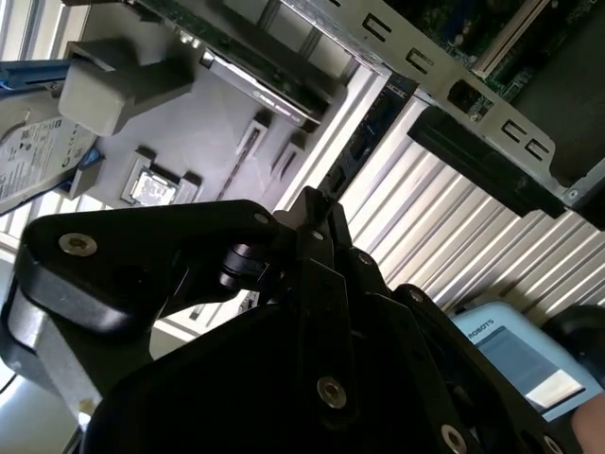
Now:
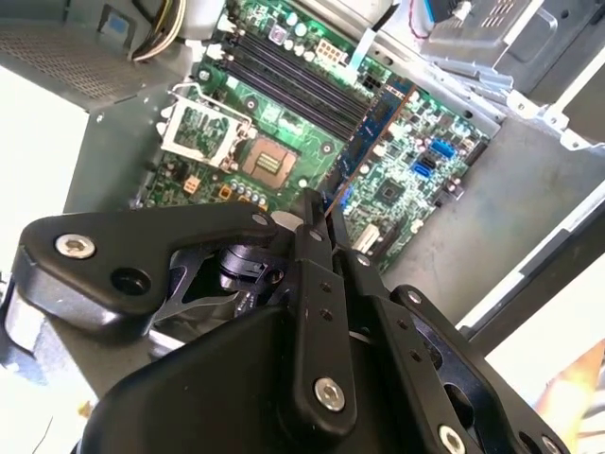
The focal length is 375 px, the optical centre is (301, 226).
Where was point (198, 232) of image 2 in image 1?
on the gripper
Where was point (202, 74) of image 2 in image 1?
out of view
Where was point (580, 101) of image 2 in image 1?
out of view
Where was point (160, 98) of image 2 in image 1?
out of view
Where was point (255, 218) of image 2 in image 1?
on the gripper
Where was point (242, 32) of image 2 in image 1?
out of view
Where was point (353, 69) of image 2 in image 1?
out of view
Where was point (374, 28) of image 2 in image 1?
out of view
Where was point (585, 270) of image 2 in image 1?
out of view
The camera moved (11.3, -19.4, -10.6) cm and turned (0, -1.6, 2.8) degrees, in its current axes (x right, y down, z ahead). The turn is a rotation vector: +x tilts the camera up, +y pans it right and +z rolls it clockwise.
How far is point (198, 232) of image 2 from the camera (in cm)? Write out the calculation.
Same point in image 1: it moves with the camera, so can't triangulate
Estimated depth ≈ 9.2 cm
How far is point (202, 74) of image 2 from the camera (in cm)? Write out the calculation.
Same point in image 1: out of view, so can't triangulate
Estimated depth ≈ 30.4 cm
